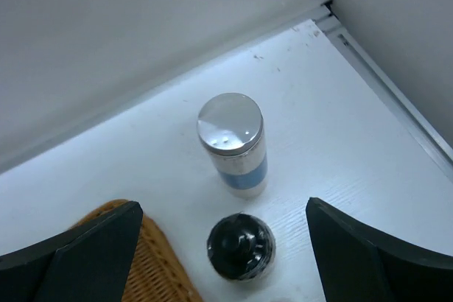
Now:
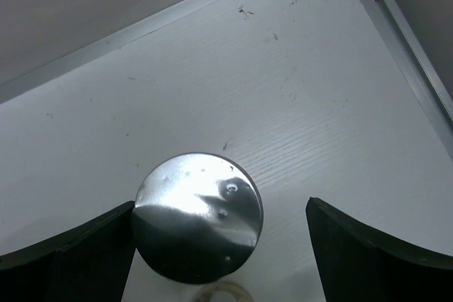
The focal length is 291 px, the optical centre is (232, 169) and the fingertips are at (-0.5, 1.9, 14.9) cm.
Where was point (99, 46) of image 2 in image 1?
[165, 85]
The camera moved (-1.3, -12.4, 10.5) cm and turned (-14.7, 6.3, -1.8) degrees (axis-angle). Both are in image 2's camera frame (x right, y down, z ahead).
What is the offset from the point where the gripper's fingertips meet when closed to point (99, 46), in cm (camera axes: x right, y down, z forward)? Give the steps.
In image 1: (165, 85)
Lens distortion: small
Without the rotation = (165, 85) rotated by (14.7, -6.3, 1.8) degrees = (124, -12)
Disparity in y = -12 - 46 = -58 px
Pixels from centre = -12 - 169 = -181 px
Depth = (focal length * move down - pixels from centre * move ahead) / disparity = (291 * (-12.4) - (-181) * 10.5) / (-58) = (-3608.4 - (-1900.5)) / (-58) = -1707.9 / (-58) = 29.4 cm
Right of the camera: about -13.6 cm
Down from the camera: about -12.6 cm
From the fingertips = (right, down, depth) - fingertips = (-13.6, -12.6, 29.4) - (-0.5, 1.9, 14.9) = (-13.1, -14.5, 14.5) cm
Would closing now pinch that exact spot? no
